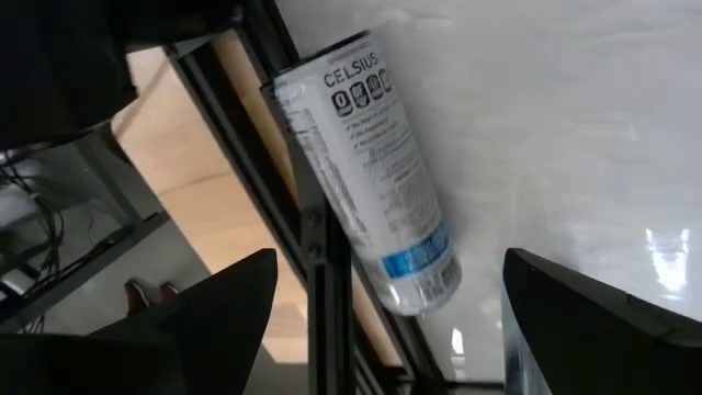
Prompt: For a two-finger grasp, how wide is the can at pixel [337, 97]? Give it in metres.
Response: 0.054 metres

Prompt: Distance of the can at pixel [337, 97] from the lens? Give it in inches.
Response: 6.4 inches

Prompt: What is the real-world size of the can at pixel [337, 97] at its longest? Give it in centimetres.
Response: 14.9 centimetres

